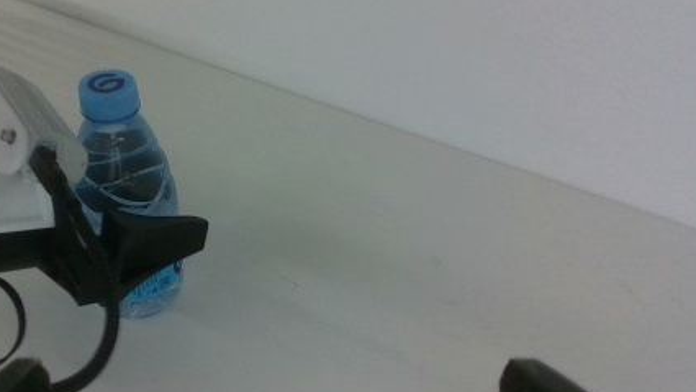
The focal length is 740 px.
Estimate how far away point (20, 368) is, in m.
0.109
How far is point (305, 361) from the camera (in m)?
0.464
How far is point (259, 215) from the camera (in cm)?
56.2
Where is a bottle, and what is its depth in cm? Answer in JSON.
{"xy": [128, 179], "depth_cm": 41.3}
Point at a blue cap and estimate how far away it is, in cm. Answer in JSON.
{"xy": [110, 100], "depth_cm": 38.7}
